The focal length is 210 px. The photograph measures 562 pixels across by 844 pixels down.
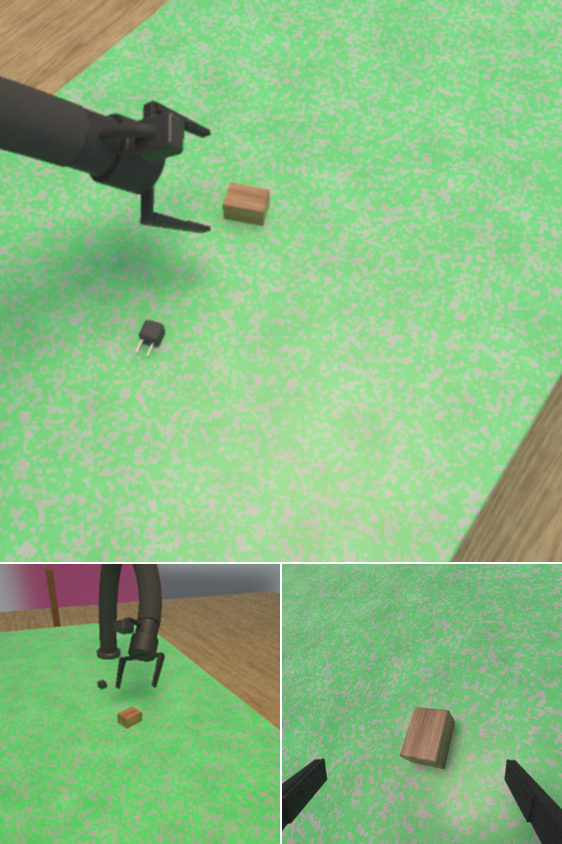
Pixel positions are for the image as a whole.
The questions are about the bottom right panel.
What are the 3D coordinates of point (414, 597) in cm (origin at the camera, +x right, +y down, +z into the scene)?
(-1.0, -17.8, 34.6)

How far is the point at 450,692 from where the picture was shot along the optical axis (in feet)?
0.759

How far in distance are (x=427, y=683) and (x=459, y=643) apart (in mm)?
68

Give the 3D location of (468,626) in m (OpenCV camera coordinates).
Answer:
(0.063, -0.105, 0.271)

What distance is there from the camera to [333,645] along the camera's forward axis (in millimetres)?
361

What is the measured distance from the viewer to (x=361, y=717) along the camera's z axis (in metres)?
0.262

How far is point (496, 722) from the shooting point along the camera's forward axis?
0.196 metres

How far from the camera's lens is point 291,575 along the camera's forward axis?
0.605 metres

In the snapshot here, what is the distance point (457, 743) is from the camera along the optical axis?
0.659 feet

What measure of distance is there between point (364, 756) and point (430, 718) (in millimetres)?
93

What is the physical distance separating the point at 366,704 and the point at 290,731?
0.115 m

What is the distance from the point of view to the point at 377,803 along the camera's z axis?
7.98 inches

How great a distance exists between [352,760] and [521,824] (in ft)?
0.577

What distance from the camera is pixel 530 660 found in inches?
8.40

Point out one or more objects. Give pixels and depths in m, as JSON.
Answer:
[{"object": "block", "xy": [429, 737], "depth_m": 0.182}]
